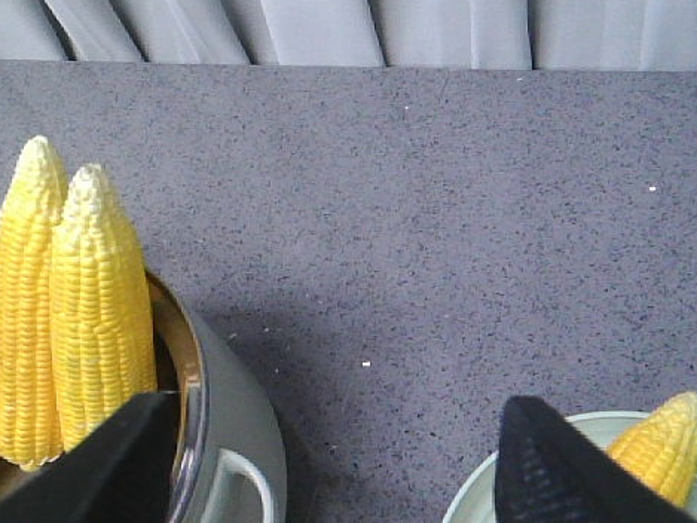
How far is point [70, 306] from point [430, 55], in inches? 15.6in
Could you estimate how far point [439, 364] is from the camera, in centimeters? 46.8cm
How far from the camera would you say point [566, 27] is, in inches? 22.2in
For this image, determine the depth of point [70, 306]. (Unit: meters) 0.328m
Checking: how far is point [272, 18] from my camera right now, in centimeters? 62.5cm
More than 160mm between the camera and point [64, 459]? No
